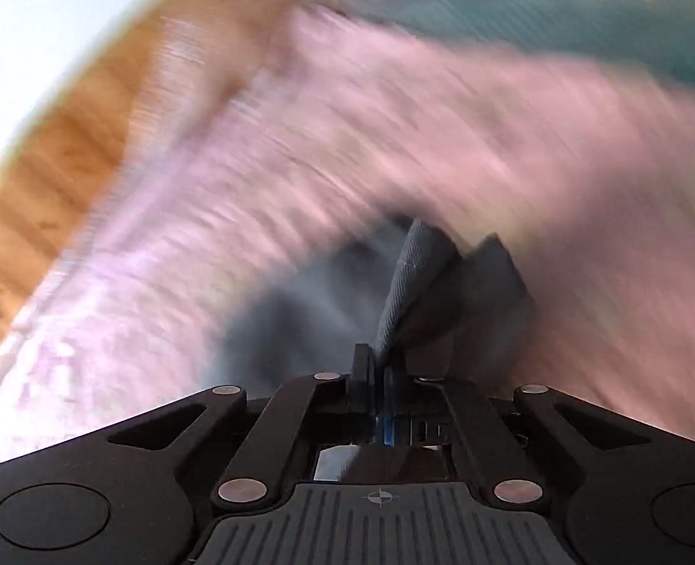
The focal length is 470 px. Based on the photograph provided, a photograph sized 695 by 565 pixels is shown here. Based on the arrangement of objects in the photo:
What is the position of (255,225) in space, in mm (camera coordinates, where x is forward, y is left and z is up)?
(450, 91, 55)

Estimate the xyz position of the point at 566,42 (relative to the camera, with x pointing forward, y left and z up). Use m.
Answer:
(0.355, -0.200, 0.221)

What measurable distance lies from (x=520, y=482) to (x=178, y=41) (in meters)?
0.631

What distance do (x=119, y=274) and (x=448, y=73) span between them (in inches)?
18.95

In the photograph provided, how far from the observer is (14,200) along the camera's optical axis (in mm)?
525

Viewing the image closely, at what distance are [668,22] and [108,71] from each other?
641 millimetres

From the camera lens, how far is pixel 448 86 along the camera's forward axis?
410 mm

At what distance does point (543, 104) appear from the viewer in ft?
1.034

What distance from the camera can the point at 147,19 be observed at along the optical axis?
502 millimetres

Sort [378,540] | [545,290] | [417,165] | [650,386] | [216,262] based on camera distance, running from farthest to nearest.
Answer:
[216,262]
[417,165]
[545,290]
[650,386]
[378,540]

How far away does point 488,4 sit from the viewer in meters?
0.470

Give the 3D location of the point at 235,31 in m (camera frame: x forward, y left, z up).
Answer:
(0.536, 0.153, 0.324)

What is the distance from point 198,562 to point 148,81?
62.7 cm

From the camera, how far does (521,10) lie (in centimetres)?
43.3

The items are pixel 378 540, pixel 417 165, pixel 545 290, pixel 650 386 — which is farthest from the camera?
pixel 417 165

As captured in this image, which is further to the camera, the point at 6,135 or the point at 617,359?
the point at 6,135

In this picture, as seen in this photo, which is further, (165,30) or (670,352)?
(165,30)

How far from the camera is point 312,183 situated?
1.432 ft

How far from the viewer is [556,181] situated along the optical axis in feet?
0.863

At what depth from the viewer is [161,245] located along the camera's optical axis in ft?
1.867

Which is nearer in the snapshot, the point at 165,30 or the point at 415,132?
the point at 415,132

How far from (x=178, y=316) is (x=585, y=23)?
0.491 m

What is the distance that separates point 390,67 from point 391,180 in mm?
222
